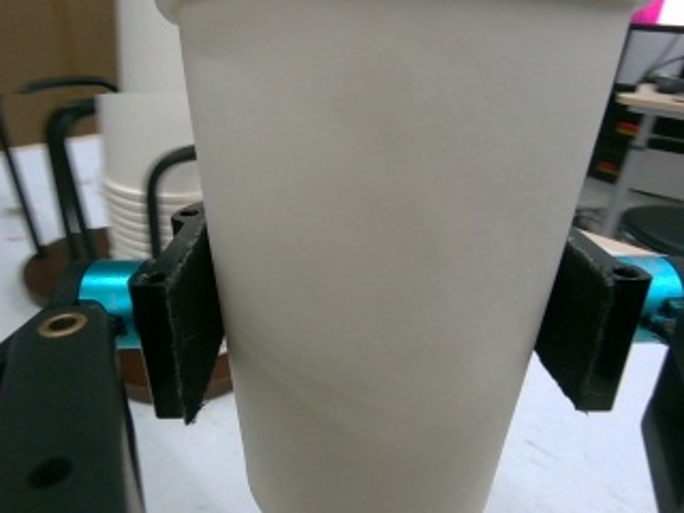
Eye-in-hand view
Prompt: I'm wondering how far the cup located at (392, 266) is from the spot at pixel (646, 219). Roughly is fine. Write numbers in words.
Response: One hundred twenty-two centimetres

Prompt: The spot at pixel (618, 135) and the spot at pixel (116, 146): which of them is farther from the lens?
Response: The spot at pixel (618, 135)

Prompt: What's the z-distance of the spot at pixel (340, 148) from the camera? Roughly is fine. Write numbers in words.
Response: Five centimetres

